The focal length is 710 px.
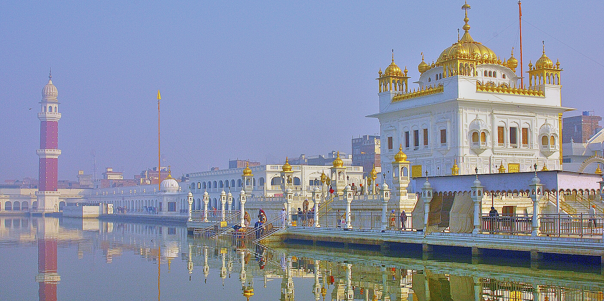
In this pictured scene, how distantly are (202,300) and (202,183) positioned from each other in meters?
57.1

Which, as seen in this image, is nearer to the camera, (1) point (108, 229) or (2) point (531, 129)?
(2) point (531, 129)

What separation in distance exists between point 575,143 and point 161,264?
4352 centimetres

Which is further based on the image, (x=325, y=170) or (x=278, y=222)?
(x=325, y=170)

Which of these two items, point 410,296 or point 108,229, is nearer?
point 410,296

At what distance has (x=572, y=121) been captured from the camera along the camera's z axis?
6631 centimetres

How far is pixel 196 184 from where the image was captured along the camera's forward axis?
73986mm

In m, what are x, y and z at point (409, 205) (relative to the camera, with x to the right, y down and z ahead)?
(4.12, 2.12, 27.11)

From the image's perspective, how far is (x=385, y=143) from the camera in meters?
38.8

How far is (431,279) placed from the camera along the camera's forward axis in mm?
17943

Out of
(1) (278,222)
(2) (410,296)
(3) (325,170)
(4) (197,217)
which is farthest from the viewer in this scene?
(3) (325,170)

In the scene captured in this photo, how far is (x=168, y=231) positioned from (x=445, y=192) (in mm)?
27103

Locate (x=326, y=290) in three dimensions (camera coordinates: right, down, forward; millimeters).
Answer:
(600, 3378, 17112)

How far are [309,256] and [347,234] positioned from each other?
265 cm

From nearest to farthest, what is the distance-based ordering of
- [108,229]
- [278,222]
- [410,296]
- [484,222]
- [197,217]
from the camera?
[410,296], [484,222], [278,222], [197,217], [108,229]

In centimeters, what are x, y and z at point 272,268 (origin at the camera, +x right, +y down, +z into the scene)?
(-89, 359, 2163)

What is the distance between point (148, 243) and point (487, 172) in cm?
1682

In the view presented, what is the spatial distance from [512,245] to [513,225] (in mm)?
1720

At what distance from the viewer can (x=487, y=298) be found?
15.1m

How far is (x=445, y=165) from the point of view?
3427 centimetres

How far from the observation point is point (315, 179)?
63922 mm

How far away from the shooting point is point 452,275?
18405mm

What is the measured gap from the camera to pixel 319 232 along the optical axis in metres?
28.4
